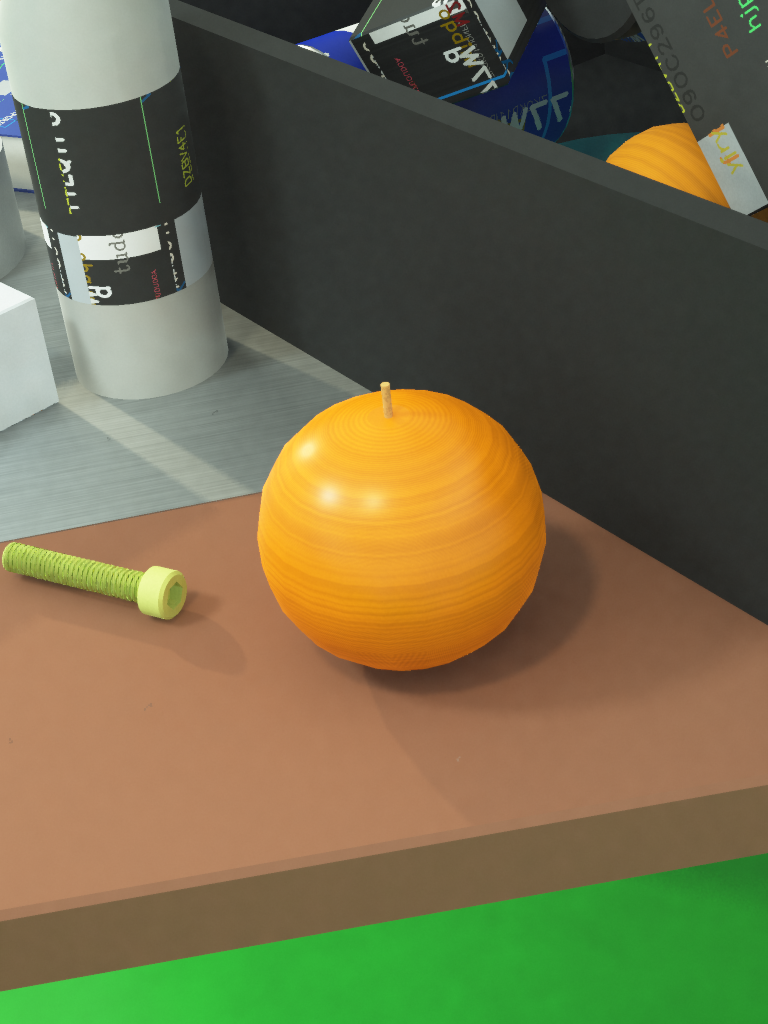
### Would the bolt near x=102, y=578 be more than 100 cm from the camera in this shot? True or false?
false

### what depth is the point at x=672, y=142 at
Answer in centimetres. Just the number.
58.9

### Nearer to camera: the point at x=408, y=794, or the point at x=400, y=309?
point at x=408, y=794

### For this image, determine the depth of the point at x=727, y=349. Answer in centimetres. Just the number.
47.4

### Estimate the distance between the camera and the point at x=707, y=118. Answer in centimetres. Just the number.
57.1

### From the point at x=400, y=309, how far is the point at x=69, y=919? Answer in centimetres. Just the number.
24.9

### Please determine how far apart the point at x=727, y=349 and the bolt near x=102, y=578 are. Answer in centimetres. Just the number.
20.6

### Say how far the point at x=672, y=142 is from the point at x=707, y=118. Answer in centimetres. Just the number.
2.1

